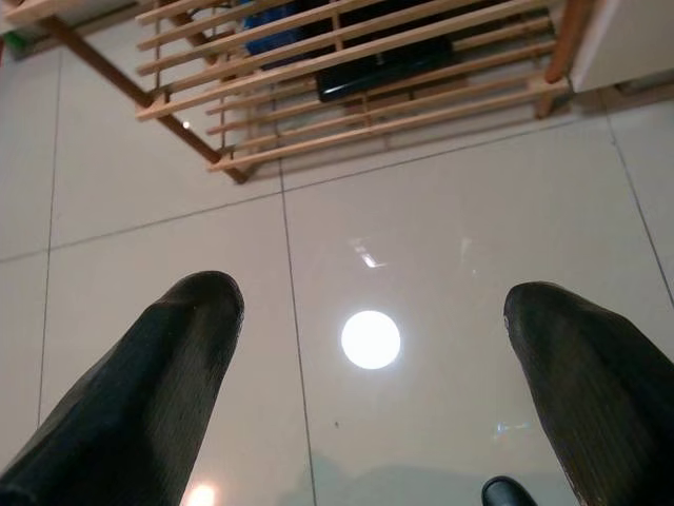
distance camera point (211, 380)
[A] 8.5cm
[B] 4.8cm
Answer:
[A]
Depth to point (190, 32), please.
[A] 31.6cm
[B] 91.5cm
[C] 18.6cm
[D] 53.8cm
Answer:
[D]
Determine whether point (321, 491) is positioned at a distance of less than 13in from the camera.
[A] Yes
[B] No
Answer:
[B]
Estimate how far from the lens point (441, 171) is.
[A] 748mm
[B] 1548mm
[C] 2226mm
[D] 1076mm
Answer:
[A]
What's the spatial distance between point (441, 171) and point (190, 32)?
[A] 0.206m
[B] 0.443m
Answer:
[B]
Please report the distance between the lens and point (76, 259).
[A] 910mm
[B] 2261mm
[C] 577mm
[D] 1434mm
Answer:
[A]
